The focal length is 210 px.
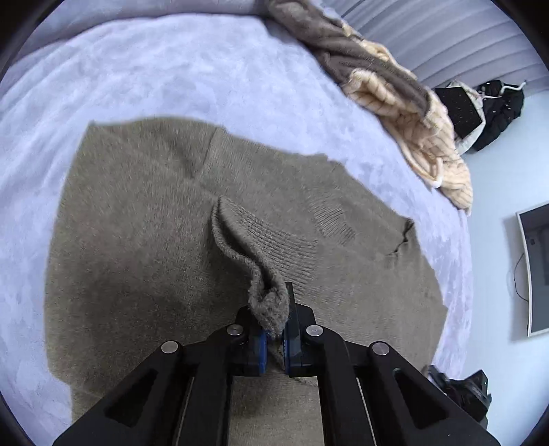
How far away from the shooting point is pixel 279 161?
0.154 metres

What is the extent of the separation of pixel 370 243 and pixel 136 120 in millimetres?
215

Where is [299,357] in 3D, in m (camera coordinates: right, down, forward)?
(0.009, 0.044, 0.065)

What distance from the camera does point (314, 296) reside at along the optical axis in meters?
0.138

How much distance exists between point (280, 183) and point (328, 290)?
85 mm

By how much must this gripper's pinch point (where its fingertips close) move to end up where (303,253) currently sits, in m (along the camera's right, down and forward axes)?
(0.019, -0.021, 0.007)

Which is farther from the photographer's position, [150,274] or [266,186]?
[266,186]

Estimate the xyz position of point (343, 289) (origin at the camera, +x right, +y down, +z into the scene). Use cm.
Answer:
(5.3, 4.5, 15.5)

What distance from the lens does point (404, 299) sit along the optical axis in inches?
7.81

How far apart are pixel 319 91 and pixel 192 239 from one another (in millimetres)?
241

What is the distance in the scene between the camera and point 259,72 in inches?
7.10

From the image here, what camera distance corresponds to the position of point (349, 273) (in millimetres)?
162

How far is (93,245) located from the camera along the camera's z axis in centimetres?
8.3

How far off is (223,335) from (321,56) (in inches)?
15.04

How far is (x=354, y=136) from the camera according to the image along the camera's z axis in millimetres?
217

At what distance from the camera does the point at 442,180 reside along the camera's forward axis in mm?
371

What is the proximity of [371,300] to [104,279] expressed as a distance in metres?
0.200

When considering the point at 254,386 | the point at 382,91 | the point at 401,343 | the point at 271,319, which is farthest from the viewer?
the point at 382,91

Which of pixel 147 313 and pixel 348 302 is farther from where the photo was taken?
pixel 348 302

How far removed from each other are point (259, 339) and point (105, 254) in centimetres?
9.1

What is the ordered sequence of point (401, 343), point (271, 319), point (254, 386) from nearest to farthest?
point (271, 319) → point (254, 386) → point (401, 343)

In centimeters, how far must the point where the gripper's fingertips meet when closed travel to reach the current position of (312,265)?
3.1

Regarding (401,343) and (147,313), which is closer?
(147,313)

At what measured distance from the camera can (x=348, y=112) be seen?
0.779 ft

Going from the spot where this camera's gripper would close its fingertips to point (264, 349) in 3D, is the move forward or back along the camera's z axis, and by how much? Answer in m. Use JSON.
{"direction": "back", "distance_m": 0.061}

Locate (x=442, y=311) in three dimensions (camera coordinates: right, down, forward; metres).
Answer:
(0.284, 0.134, 0.257)

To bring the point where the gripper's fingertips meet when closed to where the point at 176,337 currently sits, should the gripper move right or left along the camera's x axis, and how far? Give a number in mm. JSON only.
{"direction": "left", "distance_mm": 54}
